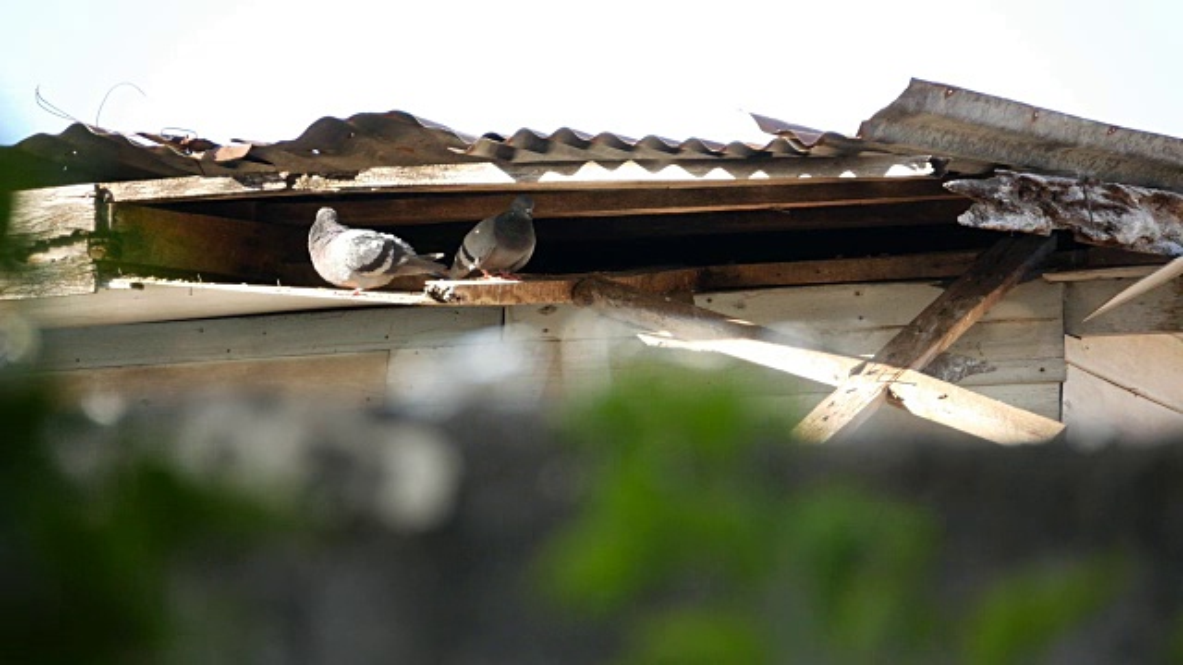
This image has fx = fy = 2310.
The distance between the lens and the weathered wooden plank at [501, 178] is 497 centimetres.
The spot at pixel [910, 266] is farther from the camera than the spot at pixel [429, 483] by 278 centimetres.
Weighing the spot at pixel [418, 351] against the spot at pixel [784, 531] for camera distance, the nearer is the spot at pixel [784, 531].
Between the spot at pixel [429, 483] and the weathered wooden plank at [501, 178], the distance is 235 centimetres.
